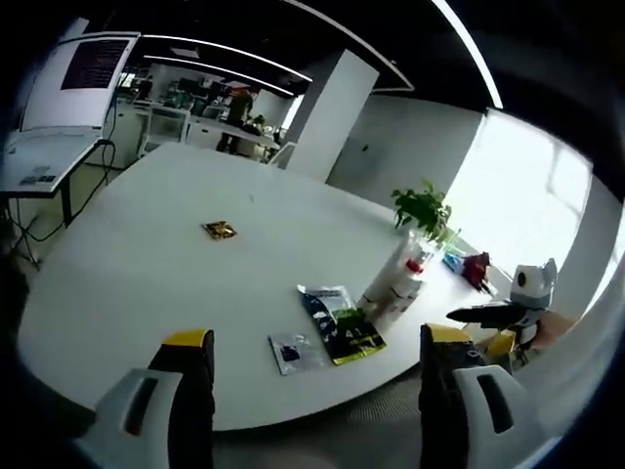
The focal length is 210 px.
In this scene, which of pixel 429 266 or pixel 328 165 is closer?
pixel 429 266

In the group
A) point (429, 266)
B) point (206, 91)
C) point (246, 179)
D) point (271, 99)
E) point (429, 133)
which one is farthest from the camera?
point (271, 99)

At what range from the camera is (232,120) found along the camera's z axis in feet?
11.281

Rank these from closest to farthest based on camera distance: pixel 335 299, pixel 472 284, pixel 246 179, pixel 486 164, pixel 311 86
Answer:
pixel 335 299 < pixel 246 179 < pixel 472 284 < pixel 486 164 < pixel 311 86

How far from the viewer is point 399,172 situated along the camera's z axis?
2813mm

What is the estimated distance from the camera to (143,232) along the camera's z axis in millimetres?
283

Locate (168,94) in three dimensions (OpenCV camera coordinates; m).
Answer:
(-3.864, -3.642, 3.375)

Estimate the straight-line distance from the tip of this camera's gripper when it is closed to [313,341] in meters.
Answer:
0.186

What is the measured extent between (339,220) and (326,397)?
68.7 centimetres

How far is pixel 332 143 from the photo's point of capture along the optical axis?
2.951 m

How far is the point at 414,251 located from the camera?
0.343m

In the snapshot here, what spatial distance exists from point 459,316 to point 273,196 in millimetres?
677

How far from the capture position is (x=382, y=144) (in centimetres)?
311.3

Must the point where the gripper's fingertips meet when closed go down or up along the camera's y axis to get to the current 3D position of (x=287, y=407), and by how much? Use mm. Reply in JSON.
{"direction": "down", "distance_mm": 145}

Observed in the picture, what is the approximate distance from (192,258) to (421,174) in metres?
2.912

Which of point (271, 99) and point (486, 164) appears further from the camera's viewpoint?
point (271, 99)

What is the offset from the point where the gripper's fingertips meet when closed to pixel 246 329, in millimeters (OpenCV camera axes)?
(-91, 78, 120)

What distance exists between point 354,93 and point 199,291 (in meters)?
3.286

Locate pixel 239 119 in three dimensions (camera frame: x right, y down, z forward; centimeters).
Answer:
(-152.7, -227.3, 345.7)

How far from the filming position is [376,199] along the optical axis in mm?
3119

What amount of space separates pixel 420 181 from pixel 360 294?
264.1 cm

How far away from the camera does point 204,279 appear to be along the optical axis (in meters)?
0.282

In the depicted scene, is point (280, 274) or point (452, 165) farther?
point (452, 165)

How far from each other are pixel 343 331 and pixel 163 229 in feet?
1.253

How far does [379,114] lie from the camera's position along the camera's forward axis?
10.537ft

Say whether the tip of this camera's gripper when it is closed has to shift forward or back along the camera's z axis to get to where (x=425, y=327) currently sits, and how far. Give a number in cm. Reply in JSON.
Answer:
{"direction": "back", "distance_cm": 3.1}

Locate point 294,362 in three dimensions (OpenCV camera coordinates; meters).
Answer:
(-0.028, 0.167, 0.230)
